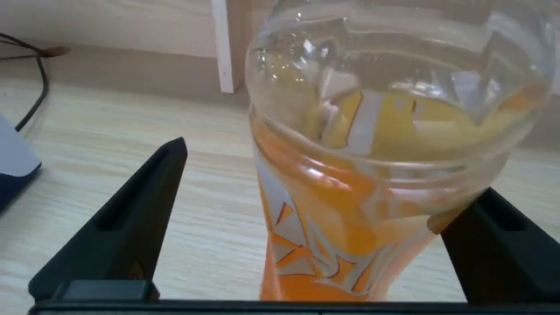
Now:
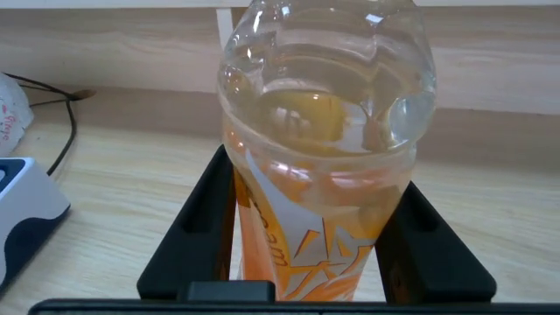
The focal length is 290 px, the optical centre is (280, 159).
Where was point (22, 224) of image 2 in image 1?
out of view
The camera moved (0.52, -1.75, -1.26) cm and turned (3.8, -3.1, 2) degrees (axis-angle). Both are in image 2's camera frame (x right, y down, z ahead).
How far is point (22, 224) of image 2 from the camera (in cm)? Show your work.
In image 1: out of view, so can't triangulate
Depth ~ 25.2 cm
